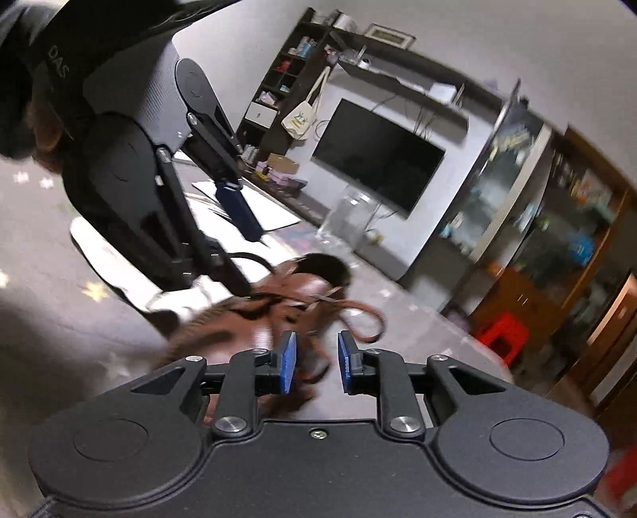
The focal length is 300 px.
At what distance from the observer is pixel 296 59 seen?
6.929ft

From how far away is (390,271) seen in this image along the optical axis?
196.0 centimetres

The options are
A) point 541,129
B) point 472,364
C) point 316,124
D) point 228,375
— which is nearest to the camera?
point 228,375

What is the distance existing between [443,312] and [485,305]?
382 mm

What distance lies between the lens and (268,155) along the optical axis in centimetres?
250.7

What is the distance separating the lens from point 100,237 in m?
0.242

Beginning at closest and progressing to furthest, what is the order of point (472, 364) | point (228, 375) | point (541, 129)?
point (228, 375) → point (472, 364) → point (541, 129)

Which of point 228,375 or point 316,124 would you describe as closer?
point 228,375

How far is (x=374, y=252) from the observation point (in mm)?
2174

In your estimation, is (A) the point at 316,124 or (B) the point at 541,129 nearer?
(B) the point at 541,129

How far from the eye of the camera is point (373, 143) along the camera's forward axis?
2.248m

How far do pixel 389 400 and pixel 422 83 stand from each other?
8.248 ft

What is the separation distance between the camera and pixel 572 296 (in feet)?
5.725

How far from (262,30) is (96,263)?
2.511 metres

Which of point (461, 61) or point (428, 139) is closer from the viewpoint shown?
point (461, 61)

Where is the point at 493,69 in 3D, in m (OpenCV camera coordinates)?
(1.275, -1.422, 1.526)

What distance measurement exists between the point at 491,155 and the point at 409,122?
0.771 m

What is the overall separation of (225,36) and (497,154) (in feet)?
6.932

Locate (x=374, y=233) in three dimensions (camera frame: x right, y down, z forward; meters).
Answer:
(0.464, -0.260, 2.412)

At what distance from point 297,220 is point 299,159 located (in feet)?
7.032

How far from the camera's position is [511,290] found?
1937 millimetres

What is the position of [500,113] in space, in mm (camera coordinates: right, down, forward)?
(1225, -1018, 1530)

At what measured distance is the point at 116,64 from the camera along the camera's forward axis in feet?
0.236
